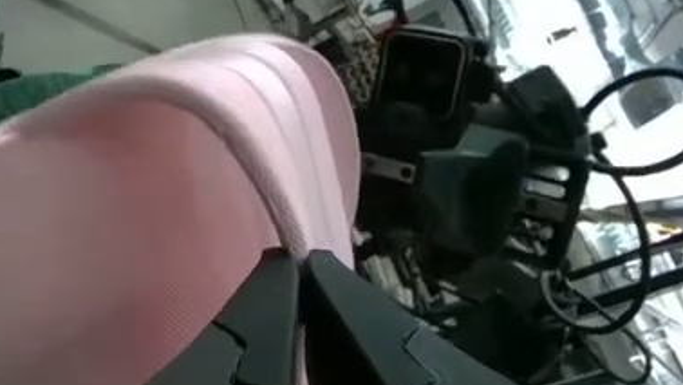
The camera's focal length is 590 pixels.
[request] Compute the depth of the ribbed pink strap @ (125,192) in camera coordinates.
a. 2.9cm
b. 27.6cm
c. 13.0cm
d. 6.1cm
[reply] c.
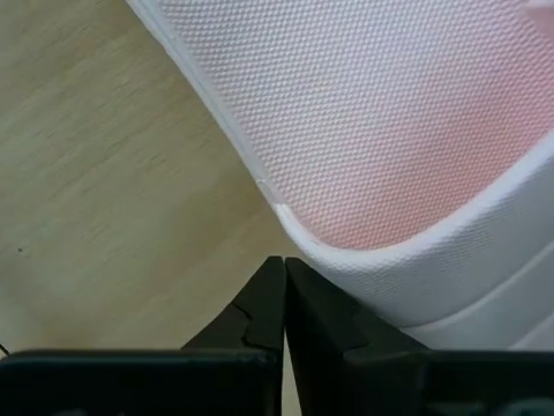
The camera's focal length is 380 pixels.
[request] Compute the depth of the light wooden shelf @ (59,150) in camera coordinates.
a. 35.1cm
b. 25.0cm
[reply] b.
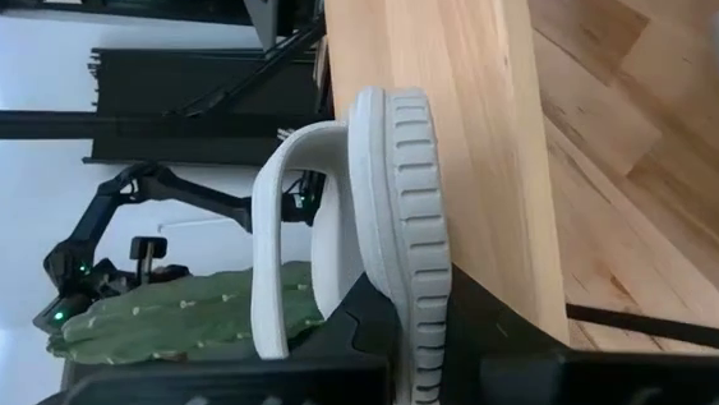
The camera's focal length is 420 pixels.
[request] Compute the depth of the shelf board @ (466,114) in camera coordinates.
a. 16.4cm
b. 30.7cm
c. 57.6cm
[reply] a.
